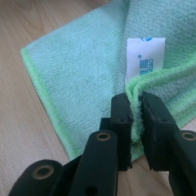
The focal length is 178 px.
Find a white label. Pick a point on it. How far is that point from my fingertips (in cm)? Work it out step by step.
Where the fingertips would meet: at (133, 108), depth: about 11.2 cm
White label: at (145, 57), depth: about 10.3 cm
Forward = object depth - fingertip depth = 10.3 - 11.2 = -0.9 cm
Right of the fingertips: about 0.7 cm
Down from the fingertips: about -3.0 cm
Straight-line distance = sqrt(forward^2 + right^2 + down^2) = sqrt((-0.9)^2 + 0.7^2 + (-3.0)^2) = 3.2 cm
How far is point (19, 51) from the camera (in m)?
0.167
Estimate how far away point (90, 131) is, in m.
0.107
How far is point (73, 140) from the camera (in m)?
0.120
